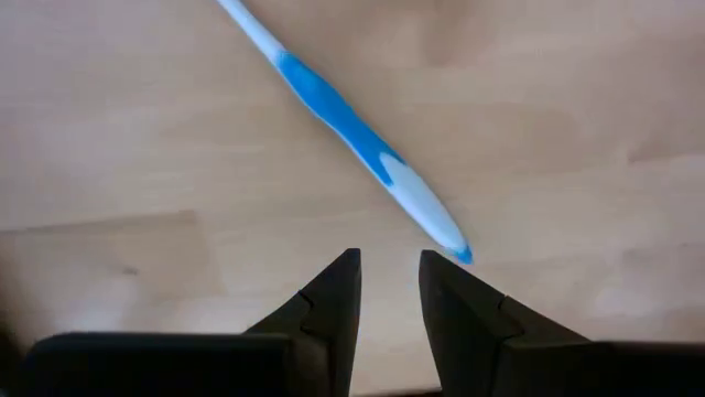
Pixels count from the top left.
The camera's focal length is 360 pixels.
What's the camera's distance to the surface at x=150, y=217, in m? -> 0.148
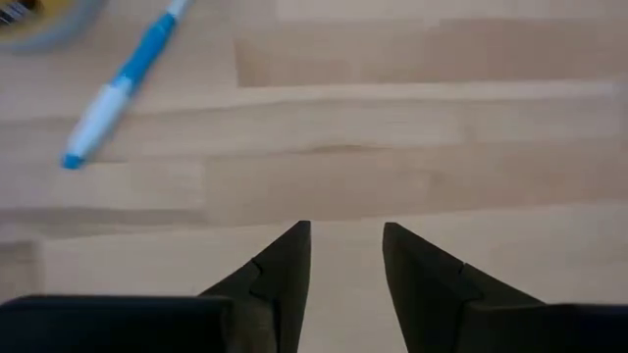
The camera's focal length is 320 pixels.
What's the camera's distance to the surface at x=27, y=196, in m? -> 0.201
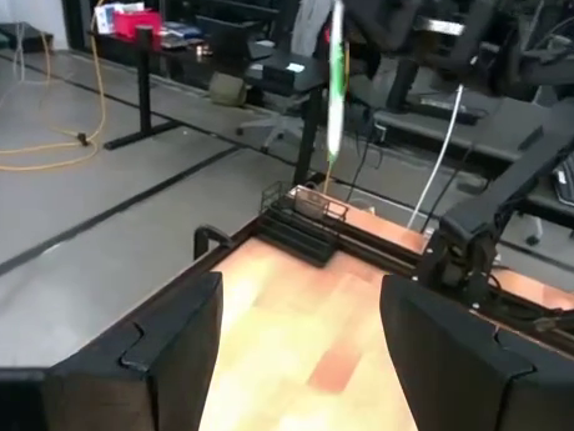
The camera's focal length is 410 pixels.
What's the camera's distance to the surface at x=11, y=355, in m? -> 1.376
